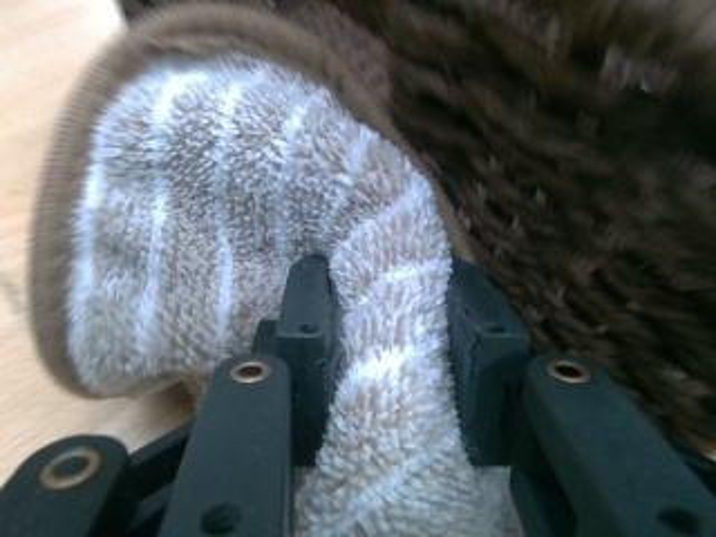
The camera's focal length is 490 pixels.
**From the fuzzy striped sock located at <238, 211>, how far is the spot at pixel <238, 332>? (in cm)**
2.5 cm

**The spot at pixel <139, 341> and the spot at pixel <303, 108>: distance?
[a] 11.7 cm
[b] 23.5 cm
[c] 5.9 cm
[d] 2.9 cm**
c

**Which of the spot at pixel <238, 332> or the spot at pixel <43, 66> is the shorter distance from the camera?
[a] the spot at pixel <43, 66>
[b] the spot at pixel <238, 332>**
b

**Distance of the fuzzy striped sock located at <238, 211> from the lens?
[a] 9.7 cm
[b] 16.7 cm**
a

